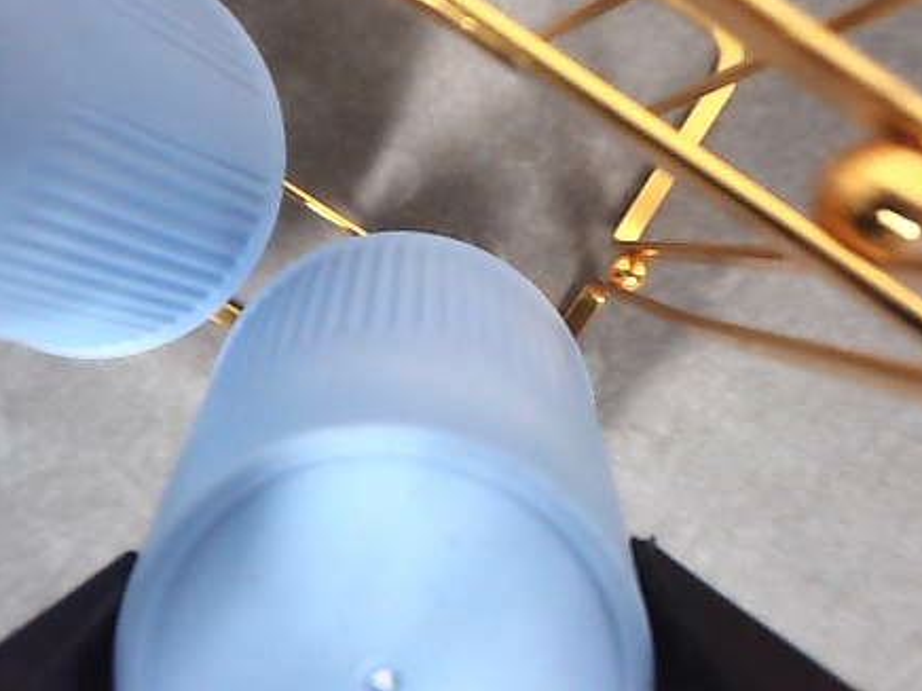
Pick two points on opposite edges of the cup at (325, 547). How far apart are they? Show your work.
Actual span ~ 5.0 cm
Endpoints: (151, 547), (627, 547)
Apparent span = 627 - 151 = 476 px
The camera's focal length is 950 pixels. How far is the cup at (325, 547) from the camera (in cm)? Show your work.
Depth = focal length * actual span / apparent span = 950 * 5.0 / 476 = 10.0 cm
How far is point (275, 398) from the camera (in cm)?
10.6
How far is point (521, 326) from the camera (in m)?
0.129
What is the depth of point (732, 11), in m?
0.225
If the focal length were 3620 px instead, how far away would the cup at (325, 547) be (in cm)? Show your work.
Depth = focal length * actual span / apparent span = 3620 * 5.0 / 476 = 38.0 cm
